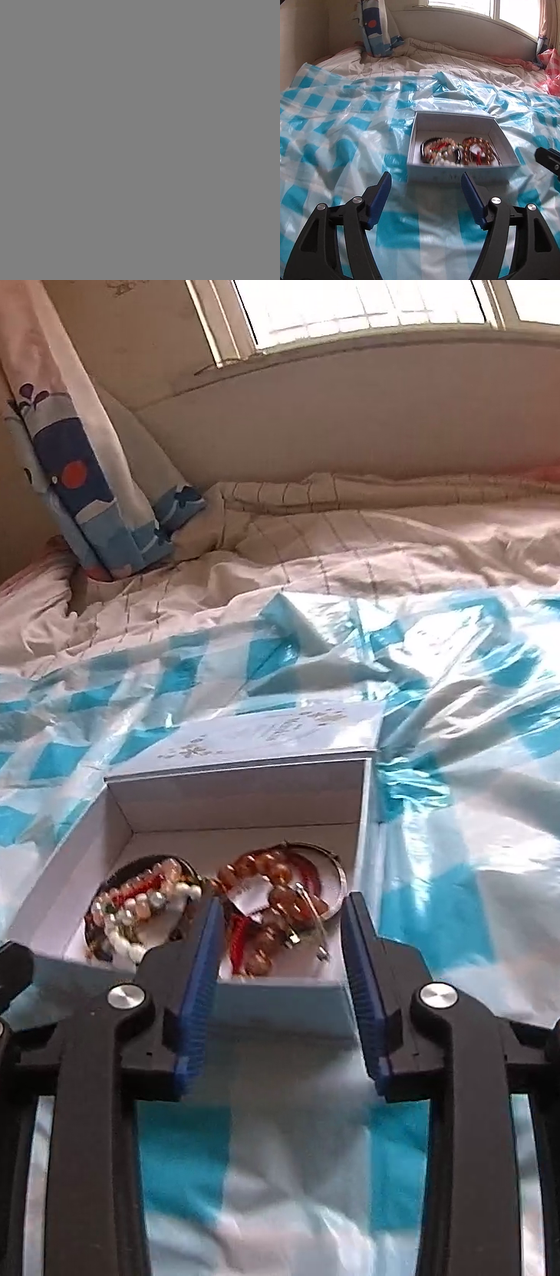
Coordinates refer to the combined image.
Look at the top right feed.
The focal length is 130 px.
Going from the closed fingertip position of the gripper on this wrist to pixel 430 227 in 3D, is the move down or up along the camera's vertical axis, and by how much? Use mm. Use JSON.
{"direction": "down", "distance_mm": 80}

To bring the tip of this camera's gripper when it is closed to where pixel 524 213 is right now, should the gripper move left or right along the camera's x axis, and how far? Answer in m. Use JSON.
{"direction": "right", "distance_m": 0.062}

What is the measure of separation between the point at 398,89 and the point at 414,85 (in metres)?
0.059

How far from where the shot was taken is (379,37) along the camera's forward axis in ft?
1.996

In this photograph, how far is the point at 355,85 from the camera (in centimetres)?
44.4

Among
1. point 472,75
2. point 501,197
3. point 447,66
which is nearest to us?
point 501,197

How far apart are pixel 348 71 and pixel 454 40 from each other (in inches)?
30.87

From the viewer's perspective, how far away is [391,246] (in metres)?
0.124

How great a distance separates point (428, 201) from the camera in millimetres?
174

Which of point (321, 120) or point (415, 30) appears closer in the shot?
point (321, 120)

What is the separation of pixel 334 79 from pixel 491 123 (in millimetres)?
579

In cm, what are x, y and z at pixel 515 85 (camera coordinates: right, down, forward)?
(55.2, -32.1, 57.7)

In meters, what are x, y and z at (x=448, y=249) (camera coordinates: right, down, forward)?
(0.034, 0.138, 0.121)

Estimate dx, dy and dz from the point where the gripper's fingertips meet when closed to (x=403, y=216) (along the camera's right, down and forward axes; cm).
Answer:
(-2.8, 6.8, 2.7)

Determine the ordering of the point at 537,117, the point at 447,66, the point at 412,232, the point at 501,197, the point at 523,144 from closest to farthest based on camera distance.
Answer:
the point at 412,232
the point at 501,197
the point at 523,144
the point at 537,117
the point at 447,66

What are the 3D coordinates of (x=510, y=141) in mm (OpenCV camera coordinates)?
(210, 4, 255)

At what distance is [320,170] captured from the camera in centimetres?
19.3

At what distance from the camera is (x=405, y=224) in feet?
0.493

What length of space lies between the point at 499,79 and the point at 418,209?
2.466 ft

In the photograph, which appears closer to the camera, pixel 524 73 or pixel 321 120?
pixel 321 120

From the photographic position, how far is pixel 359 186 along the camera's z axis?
17.1cm

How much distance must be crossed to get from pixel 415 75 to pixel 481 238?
583 mm

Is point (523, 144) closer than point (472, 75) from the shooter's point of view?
Yes

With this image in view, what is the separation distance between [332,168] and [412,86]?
38.0cm

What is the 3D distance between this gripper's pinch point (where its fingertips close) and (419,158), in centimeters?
10.0

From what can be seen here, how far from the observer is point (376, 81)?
476 mm

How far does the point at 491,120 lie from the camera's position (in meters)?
0.265
